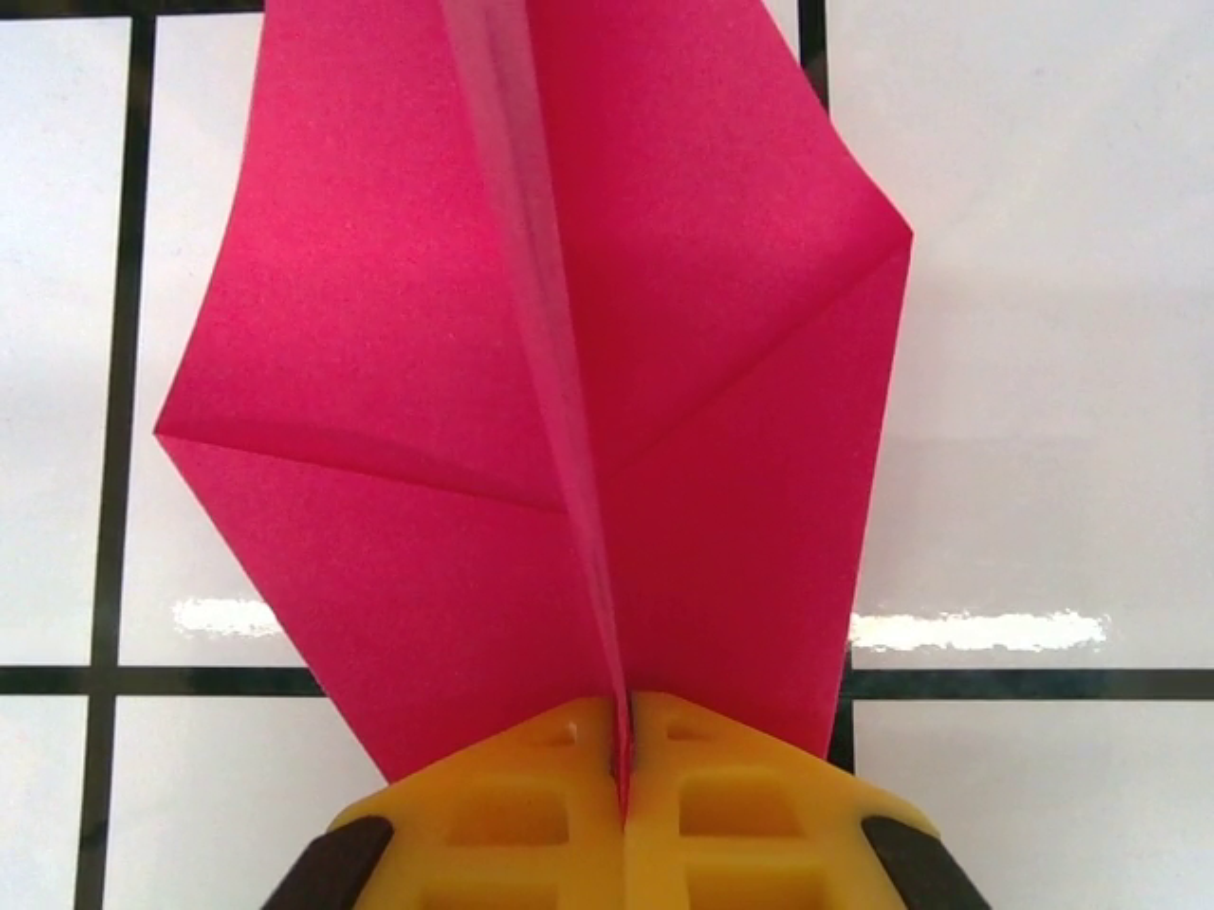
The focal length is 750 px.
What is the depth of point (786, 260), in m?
0.097
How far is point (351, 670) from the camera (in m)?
0.100
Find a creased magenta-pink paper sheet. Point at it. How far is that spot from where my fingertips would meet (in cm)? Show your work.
Where the fingertips would meet: at (623, 739), depth ≈ 9.3 cm
Creased magenta-pink paper sheet: at (524, 406), depth ≈ 10.0 cm
Forward = object depth − fingertip depth = 10.0 − 9.3 = 0.7 cm
Right of the fingertips ≈ -1.3 cm
Down from the fingertips ≈ -4.2 cm
Straight-line distance = √(forward² + right² + down²) = √(0.7² + (-1.3)² + (-4.2)²) = 4.5 cm
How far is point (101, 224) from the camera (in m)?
0.109
